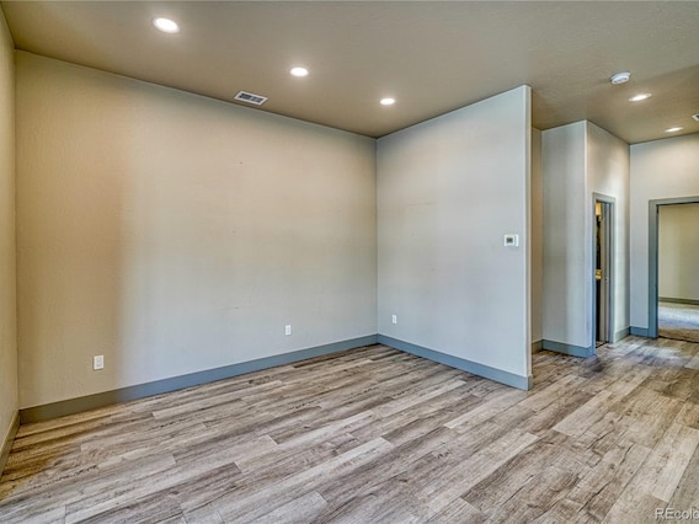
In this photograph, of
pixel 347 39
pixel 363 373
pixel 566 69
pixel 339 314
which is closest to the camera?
pixel 347 39

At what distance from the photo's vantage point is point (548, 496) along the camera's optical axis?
2.16 meters

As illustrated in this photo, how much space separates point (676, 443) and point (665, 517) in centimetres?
108

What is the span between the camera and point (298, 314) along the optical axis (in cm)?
464

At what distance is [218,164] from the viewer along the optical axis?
3911 mm

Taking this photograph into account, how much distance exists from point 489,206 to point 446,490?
292 cm

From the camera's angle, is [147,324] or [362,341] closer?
[147,324]

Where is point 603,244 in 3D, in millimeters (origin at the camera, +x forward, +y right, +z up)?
(5514, 3843, 271)

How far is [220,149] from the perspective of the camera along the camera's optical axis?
3.93 metres

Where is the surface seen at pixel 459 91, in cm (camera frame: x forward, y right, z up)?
(381, 116, 181)

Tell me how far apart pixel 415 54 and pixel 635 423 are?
364 cm

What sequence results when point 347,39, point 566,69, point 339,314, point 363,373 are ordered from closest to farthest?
point 347,39, point 566,69, point 363,373, point 339,314

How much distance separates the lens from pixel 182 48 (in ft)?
9.48

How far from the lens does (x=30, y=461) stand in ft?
7.97

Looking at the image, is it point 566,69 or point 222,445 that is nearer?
point 222,445

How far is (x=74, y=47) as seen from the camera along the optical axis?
2.83 metres

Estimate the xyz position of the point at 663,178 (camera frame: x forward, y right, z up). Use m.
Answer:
(5.65, 4.86, 1.29)

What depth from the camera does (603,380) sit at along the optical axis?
407 cm

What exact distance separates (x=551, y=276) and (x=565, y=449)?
310 centimetres

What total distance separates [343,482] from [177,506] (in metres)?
0.98

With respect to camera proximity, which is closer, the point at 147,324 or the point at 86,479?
the point at 86,479

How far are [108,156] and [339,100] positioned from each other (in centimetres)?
239

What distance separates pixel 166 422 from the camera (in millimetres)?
2987
